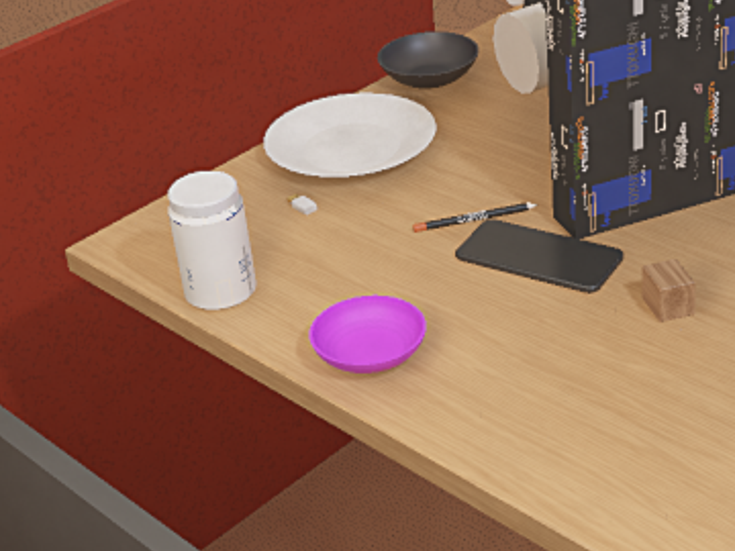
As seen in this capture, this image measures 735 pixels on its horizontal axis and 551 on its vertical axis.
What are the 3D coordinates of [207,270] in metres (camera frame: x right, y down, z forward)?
(-0.154, -0.005, 1.391)

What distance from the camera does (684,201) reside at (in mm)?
1489

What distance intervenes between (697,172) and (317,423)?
1.036 meters

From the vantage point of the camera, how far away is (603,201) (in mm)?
1452

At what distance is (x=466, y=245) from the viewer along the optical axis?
146.3 centimetres

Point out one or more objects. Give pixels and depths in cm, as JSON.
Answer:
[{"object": "pen", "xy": [472, 217], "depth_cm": 150.9}, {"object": "block", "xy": [668, 290], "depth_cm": 132.1}, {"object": "bowl", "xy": [427, 58], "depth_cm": 183.2}]

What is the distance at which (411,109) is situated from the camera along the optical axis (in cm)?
169.8

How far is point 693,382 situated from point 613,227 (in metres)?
0.255

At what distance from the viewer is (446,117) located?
67.43 inches

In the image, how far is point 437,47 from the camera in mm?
1833

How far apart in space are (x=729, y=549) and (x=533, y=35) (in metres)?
0.655

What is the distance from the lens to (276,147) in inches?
65.17

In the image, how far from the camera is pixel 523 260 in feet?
4.697

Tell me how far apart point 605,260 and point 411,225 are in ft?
0.706

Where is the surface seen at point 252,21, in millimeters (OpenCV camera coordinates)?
(-157, -345, 1960)
